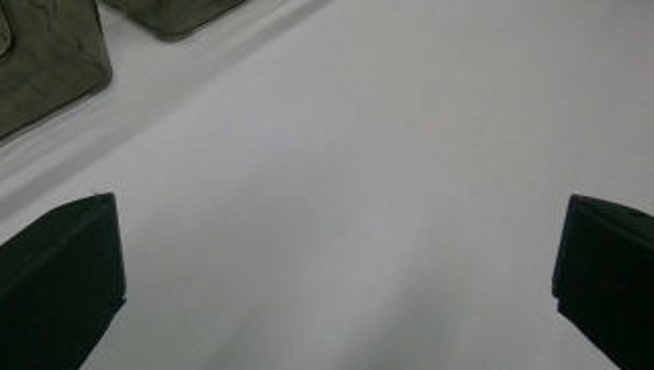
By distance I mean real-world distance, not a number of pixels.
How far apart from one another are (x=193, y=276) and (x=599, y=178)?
0.562 ft

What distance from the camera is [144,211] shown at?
0.497ft

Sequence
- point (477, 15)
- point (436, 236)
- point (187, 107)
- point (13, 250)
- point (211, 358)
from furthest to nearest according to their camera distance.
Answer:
point (477, 15) > point (187, 107) > point (436, 236) > point (211, 358) > point (13, 250)

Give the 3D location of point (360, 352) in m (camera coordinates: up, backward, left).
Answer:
(-0.050, -0.134, -0.010)

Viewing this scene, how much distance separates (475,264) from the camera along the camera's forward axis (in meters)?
0.160

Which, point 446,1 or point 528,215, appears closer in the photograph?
point 528,215

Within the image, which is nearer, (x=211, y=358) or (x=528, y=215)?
(x=211, y=358)

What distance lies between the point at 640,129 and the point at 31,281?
0.253 metres

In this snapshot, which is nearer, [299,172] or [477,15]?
[299,172]

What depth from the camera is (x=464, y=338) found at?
0.142 metres

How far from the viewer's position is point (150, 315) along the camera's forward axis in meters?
0.130

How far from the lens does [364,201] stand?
16.9cm

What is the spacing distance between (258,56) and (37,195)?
0.376 feet

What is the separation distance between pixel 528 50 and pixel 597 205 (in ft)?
0.640

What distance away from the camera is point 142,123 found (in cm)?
17.6

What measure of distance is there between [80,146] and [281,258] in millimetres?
90

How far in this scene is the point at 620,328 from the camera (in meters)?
0.076

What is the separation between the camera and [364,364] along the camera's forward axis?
0.433 ft

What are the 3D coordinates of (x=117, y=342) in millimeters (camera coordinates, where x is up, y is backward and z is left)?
(-45, -124, 60)

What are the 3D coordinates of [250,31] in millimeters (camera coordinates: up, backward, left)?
(79, -224, 39)

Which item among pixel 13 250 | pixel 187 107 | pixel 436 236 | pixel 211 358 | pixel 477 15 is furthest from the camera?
pixel 477 15

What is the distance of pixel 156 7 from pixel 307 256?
137 millimetres

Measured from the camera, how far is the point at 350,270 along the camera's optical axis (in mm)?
150
